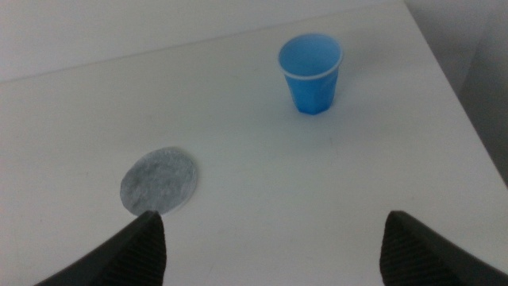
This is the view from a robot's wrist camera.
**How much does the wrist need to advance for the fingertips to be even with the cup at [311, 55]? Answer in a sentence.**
In the gripper's forward direction, the gap from the tips to the cup at [311, 55] measures 31.8cm.

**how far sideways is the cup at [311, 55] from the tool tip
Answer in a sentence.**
In the left-right direction, the cup at [311, 55] is displaced from the claw by 5.8cm right.

